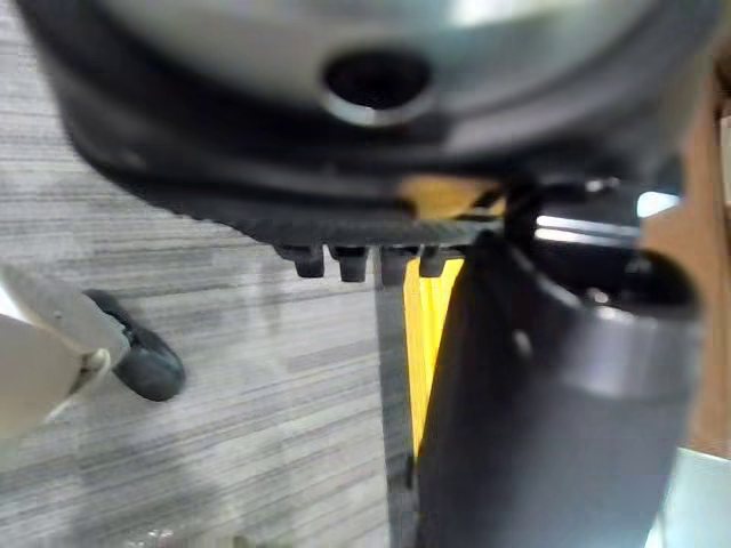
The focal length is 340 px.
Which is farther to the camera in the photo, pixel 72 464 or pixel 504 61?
pixel 72 464

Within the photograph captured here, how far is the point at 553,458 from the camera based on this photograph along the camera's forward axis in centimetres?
4.8

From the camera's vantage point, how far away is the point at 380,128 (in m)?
0.045

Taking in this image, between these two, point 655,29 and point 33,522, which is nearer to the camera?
point 655,29

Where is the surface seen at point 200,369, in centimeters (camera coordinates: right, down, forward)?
(-29.6, 13.0, 56.6)

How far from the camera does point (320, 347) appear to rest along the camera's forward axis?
674 mm

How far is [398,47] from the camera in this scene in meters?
0.039

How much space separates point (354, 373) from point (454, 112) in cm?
70.8

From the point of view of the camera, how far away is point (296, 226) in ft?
0.227

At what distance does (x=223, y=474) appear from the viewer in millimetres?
600

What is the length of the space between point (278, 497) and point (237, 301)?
38.7cm

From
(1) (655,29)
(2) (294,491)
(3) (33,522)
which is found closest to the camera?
(1) (655,29)

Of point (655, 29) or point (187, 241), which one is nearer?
point (655, 29)

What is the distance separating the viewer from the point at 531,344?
48mm

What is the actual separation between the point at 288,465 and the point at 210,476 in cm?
13.6

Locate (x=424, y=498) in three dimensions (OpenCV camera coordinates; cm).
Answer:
(0.9, 4.3, 7.0)

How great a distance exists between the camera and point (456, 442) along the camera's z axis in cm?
6.0

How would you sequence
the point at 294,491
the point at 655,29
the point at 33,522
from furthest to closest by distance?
the point at 294,491 → the point at 33,522 → the point at 655,29

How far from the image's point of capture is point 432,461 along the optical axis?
68mm

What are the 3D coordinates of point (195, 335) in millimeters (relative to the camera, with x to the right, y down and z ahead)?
(-300, 72, 559)

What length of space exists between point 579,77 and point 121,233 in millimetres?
613

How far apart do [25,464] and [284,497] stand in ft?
1.317
